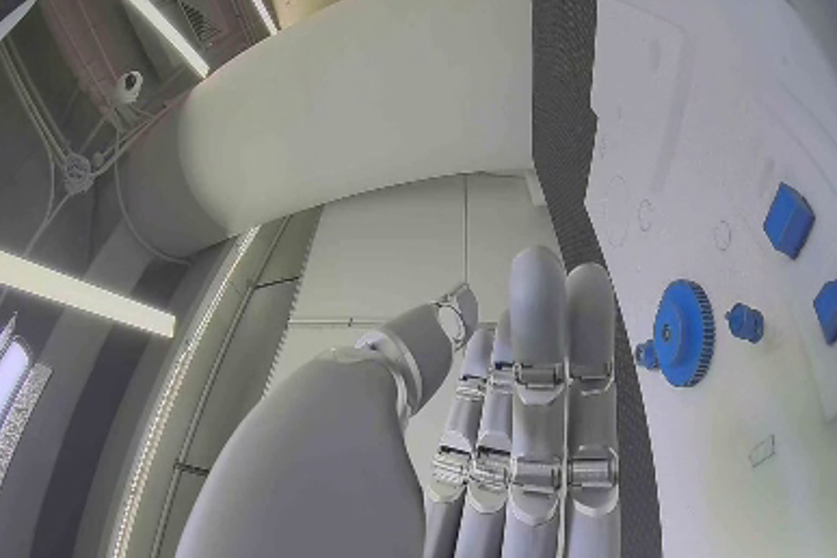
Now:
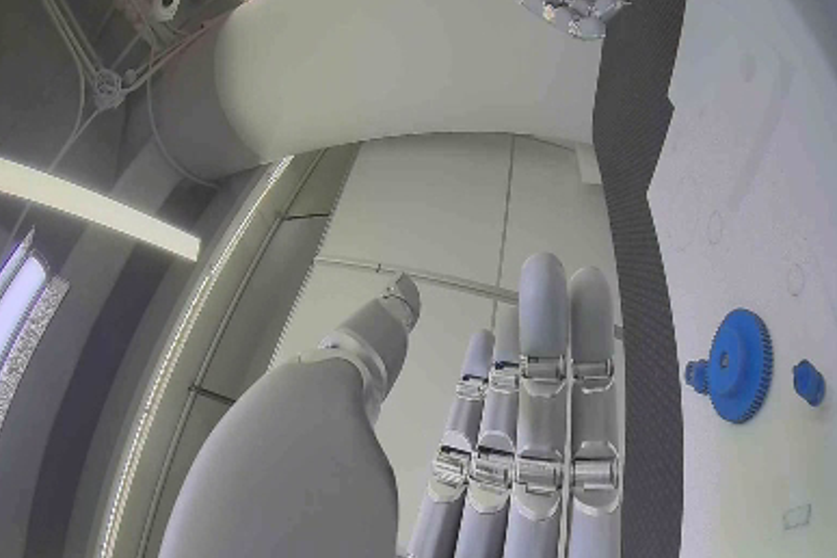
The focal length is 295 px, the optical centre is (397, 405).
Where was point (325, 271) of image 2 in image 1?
[299, 332]
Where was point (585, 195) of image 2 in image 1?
[536, 217]
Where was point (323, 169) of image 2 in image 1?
[289, 235]
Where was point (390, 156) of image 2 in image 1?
[351, 214]
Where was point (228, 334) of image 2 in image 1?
[209, 407]
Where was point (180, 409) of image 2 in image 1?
[166, 488]
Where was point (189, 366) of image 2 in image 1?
[172, 443]
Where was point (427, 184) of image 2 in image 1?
[388, 236]
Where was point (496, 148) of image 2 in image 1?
[450, 189]
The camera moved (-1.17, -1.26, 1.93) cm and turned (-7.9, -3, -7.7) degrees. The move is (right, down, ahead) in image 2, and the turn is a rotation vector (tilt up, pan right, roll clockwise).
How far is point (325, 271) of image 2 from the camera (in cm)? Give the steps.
Match in image 1: (299, 332)
Lens distortion: too large to triangulate
Depth: about 116.2 cm
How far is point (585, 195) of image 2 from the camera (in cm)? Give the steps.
Match in image 1: (536, 217)
Lens distortion: too large to triangulate
Depth: about 101.4 cm
